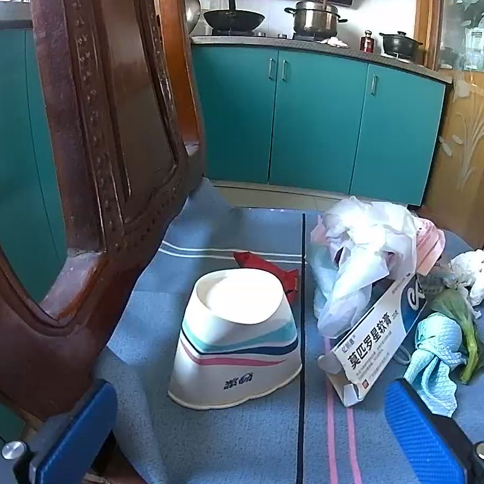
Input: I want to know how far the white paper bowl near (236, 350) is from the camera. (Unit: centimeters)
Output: That's 18.4 cm.
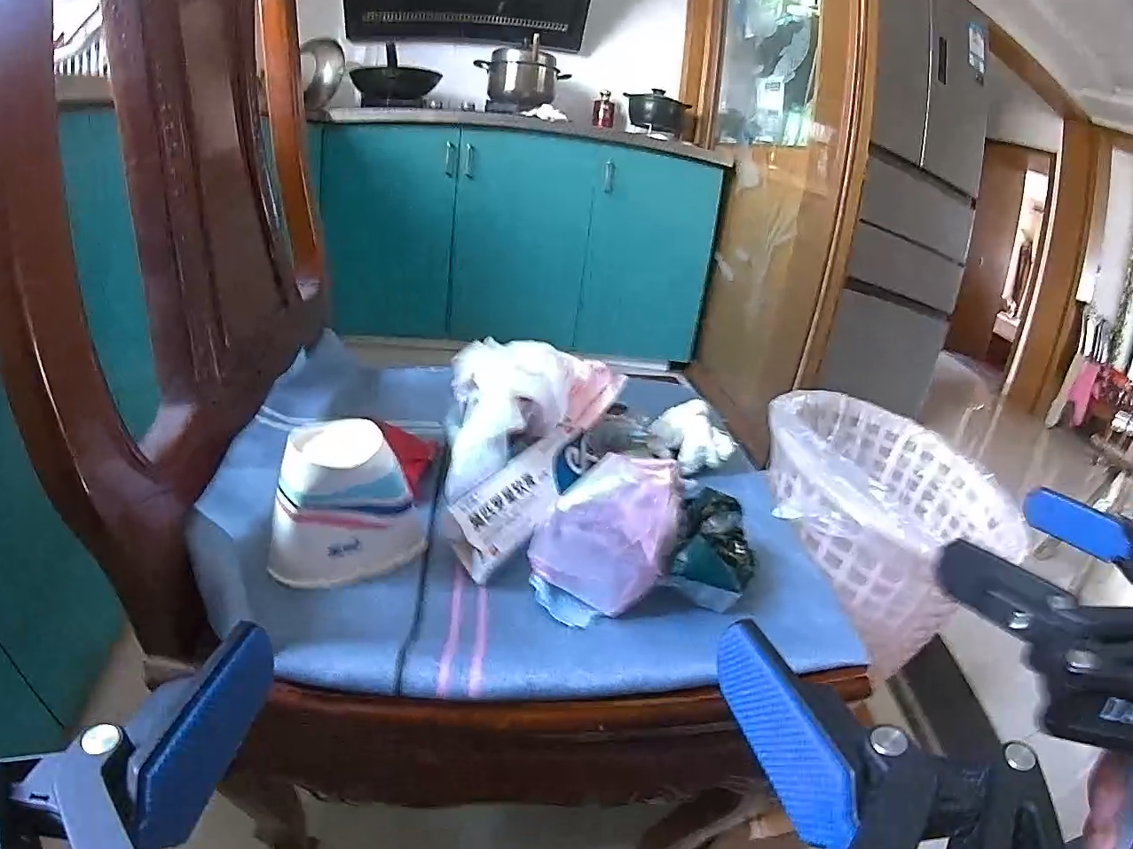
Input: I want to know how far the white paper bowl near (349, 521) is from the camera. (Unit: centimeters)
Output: That's 28.7 cm.
